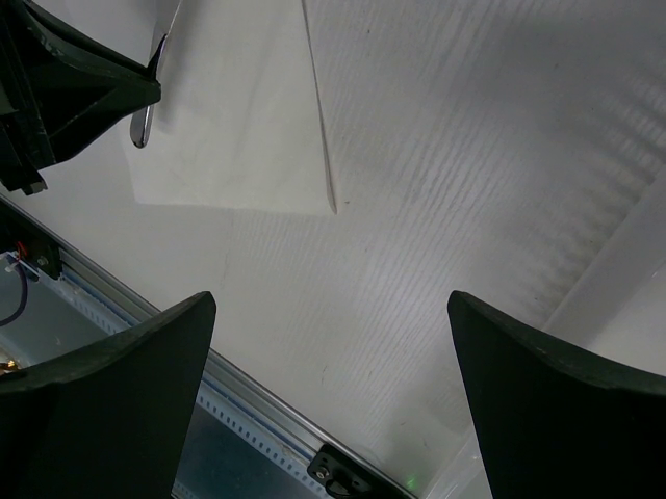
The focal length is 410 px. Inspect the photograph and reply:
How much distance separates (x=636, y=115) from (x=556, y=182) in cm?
4.1

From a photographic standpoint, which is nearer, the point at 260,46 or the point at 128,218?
the point at 260,46

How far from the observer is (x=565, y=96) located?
0.591 feet

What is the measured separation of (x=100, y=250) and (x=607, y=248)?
483 millimetres

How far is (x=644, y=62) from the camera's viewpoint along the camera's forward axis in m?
0.162

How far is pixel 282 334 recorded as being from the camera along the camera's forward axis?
0.372 metres

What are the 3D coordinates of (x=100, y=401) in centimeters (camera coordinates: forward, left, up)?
(7.8, 4.5, -2.8)

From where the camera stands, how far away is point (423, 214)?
24.4 cm

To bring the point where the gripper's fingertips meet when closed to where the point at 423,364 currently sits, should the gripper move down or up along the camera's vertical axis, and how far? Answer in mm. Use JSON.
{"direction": "down", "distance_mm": 65}

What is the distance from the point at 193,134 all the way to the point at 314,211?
111 mm

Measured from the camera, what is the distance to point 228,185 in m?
0.310

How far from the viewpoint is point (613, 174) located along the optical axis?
0.186 m

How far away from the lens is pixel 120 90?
0.741 ft

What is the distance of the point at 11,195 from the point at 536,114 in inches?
23.38

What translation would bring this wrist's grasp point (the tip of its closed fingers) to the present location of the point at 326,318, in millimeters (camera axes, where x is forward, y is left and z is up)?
(183, 5, -35)

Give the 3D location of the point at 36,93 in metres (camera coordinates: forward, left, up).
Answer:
(0.189, 0.140, 0.076)

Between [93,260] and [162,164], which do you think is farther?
[93,260]

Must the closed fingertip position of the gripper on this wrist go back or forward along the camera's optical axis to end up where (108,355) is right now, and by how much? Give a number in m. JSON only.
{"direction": "back", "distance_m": 0.062}

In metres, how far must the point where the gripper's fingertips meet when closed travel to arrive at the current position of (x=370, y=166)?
0.121

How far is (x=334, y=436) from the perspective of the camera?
0.421 m

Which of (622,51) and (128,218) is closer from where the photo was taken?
(622,51)

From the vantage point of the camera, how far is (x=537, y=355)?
0.288ft

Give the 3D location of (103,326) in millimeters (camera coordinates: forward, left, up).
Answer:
(561, 321, -100)

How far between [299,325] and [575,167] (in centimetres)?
24.2

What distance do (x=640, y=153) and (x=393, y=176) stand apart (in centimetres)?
11.8

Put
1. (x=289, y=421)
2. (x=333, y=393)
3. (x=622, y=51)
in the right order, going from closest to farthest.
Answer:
(x=622, y=51)
(x=333, y=393)
(x=289, y=421)

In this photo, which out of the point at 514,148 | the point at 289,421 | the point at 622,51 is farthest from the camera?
the point at 289,421
